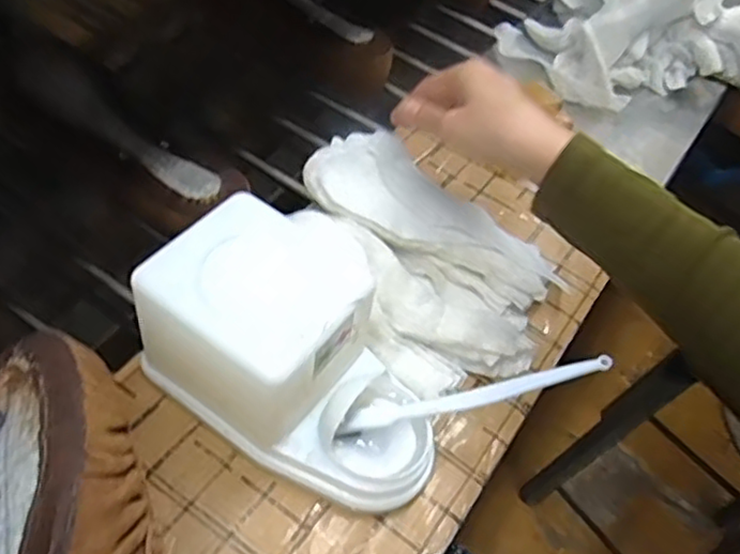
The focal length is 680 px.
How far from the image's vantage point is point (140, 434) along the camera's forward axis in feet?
1.378

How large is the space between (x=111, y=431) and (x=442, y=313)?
0.238 metres

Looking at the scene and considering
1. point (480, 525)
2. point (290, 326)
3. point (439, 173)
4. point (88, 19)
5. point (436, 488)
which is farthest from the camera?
point (480, 525)

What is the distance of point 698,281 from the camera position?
1.359 feet

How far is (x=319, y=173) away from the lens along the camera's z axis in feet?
1.685

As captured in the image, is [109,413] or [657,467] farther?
[657,467]

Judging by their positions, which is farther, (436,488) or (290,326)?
(436,488)

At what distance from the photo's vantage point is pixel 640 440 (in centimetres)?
136.3

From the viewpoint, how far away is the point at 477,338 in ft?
1.520

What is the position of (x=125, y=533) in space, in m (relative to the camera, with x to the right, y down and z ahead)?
(-0.098, 0.103, 0.268)

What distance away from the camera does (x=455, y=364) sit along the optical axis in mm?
468

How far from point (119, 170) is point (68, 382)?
0.296m

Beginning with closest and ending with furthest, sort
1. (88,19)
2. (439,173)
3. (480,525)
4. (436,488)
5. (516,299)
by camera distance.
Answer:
(436,488) → (516,299) → (439,173) → (88,19) → (480,525)

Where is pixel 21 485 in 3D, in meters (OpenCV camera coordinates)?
(-0.141, 0.084, 0.271)

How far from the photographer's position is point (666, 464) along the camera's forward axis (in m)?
1.347

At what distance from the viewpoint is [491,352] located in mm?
463

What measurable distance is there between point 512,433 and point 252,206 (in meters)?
0.229

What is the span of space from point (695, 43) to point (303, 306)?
59.3 cm

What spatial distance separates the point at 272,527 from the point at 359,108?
470 mm

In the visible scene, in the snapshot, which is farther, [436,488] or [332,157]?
[332,157]

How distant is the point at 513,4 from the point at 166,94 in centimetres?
51.7

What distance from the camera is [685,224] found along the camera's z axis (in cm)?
41.2

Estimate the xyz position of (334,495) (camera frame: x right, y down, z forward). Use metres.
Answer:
(-0.021, 0.131, 0.402)
